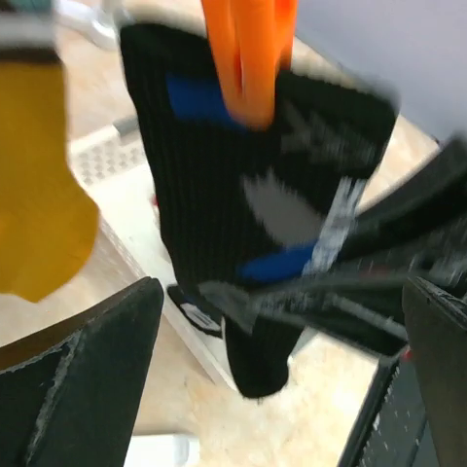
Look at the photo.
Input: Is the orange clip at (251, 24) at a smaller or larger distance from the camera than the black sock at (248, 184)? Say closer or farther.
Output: closer
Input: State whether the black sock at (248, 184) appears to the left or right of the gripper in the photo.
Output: left
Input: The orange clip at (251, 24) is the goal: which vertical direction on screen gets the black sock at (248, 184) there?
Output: up
